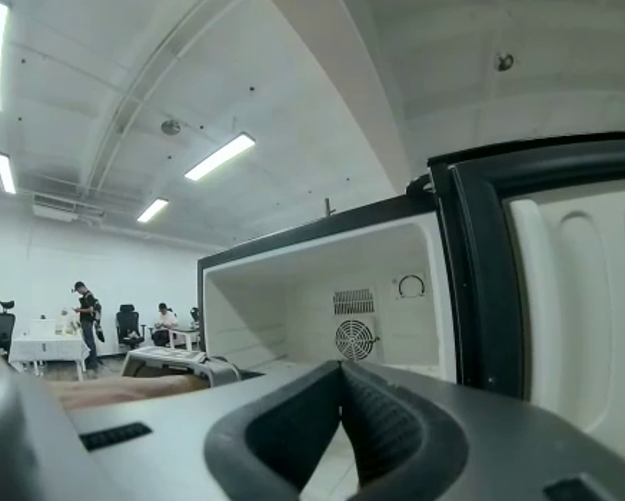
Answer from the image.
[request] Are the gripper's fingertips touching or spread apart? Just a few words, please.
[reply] Closed, tips touching
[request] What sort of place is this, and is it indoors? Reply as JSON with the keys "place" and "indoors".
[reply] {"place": "large white-walled room with desks and office chairs", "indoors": true}
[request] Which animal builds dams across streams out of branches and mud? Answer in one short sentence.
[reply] Beavers build dams out of branches and mud.
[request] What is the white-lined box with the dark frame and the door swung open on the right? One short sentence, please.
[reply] It looks like a small fridge with its door open.
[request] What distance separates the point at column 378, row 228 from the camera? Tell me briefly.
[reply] Around 0.6 feet.
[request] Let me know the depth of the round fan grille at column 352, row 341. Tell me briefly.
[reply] 1.3 feet from the camera.
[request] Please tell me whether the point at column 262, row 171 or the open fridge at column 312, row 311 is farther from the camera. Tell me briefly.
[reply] I think the point at column 262, row 171.
